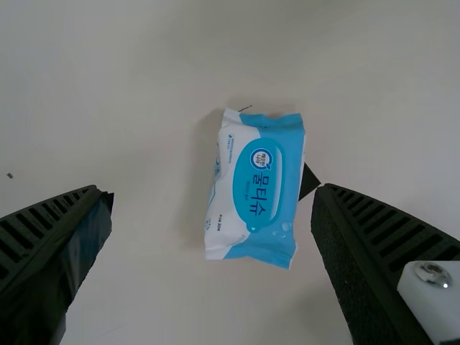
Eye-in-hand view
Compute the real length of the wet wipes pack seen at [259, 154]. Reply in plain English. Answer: Estimated 13.7 cm.
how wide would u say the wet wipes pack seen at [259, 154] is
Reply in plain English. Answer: Around 7.5 cm, I'd say.
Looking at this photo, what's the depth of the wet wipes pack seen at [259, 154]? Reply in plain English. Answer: Around 24.7 cm.
